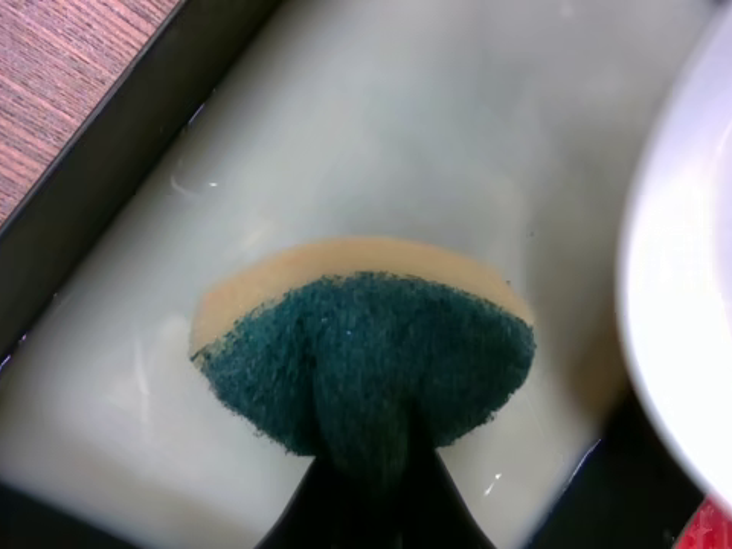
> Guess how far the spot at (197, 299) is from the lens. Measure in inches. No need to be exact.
5 inches
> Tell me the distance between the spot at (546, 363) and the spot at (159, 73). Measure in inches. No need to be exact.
6 inches
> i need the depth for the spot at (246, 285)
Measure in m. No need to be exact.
0.14 metres
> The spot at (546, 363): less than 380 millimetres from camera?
yes
